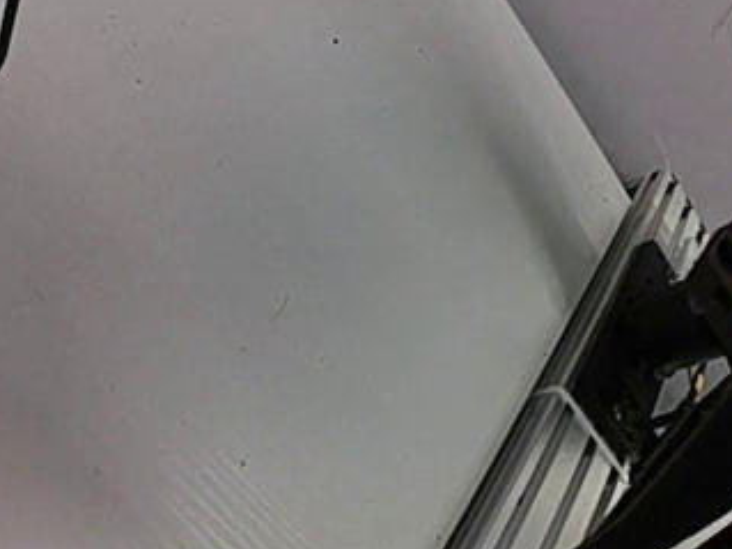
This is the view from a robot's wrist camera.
### whats closer to the camera the point at x=329, y=524 or the point at x=118, y=432
the point at x=118, y=432

### whats closer to the camera the point at x=283, y=143 or the point at x=145, y=492
the point at x=145, y=492

### whats closer to the camera the point at x=49, y=451 or the point at x=409, y=410
the point at x=49, y=451

### Between the point at x=49, y=451 and the point at x=409, y=410, how far is it? A rough figure will do.
8 inches

### Depth estimate for the point at x=138, y=430, please. A rough figure will do.
12 inches

### What's the distance between the point at x=283, y=143 and the point at x=145, y=492? A rough figure will do.
8 inches

